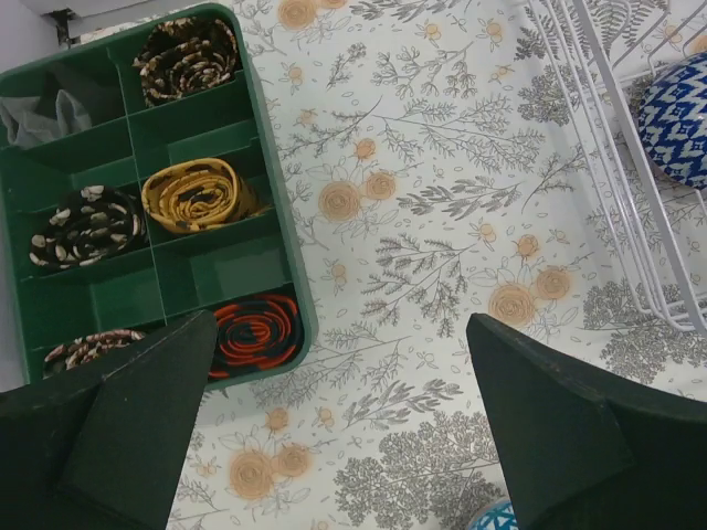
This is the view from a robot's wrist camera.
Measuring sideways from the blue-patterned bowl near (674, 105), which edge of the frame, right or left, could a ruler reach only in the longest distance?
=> Left.
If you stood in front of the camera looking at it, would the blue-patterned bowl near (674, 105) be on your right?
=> No.
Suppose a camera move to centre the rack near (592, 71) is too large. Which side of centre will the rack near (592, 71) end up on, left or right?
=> Left.
